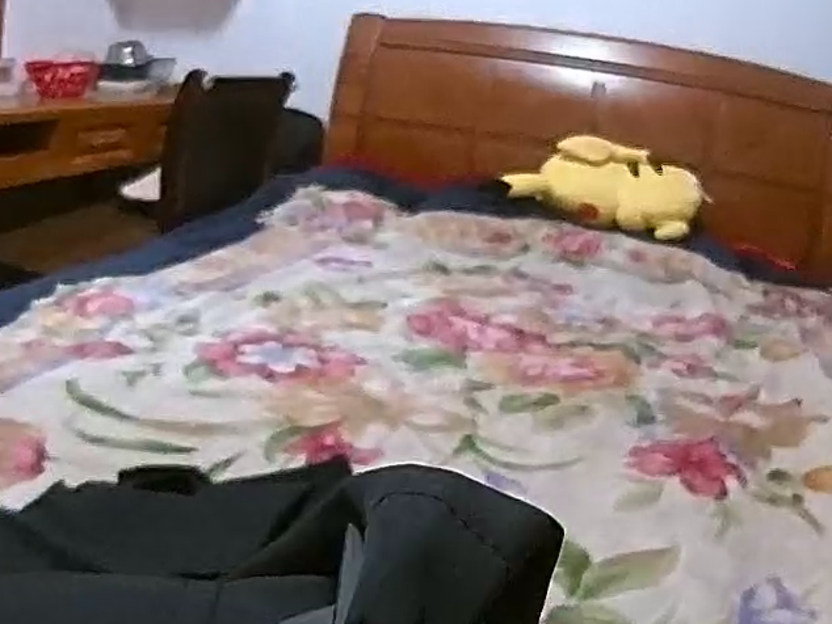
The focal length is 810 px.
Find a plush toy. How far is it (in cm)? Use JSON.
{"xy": [600, 181], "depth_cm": 182.9}
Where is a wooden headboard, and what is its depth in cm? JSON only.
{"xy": [432, 98], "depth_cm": 213.2}
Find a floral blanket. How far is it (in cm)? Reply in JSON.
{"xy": [789, 560], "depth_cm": 65.8}
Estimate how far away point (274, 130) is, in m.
1.949
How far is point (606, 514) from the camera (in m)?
0.729
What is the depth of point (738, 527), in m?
0.709
